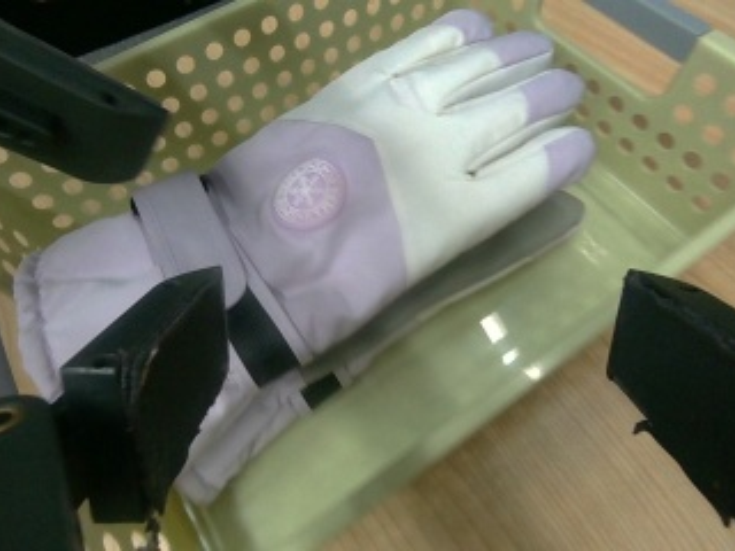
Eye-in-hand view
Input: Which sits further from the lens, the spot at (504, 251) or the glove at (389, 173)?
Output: the spot at (504, 251)
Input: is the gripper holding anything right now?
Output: No, the gripper's jaws are open and nothing is gripped between them.
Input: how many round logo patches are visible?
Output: There is one round logo patch visible.
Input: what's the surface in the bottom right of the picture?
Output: It's a light brown wood-grain surface, like a tabletop.
